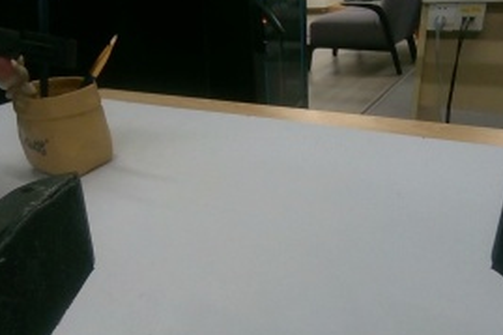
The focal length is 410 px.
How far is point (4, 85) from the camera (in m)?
0.351
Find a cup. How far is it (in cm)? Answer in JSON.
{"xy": [64, 126], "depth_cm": 35.3}
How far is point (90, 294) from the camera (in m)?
0.240
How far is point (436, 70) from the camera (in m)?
1.457
